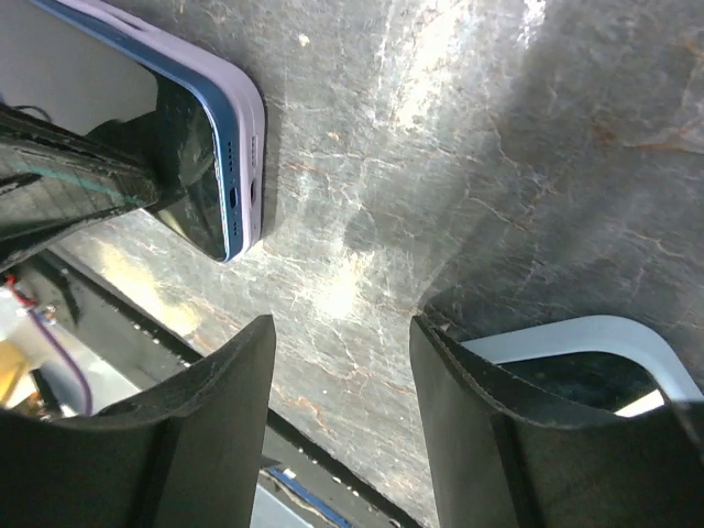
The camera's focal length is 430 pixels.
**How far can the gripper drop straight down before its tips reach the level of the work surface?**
15 mm

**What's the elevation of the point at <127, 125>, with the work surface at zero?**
17 mm

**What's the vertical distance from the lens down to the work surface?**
101 mm

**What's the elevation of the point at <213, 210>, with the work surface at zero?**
18 mm

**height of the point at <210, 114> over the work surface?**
19 mm

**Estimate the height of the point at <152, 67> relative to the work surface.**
19 mm

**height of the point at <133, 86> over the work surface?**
18 mm

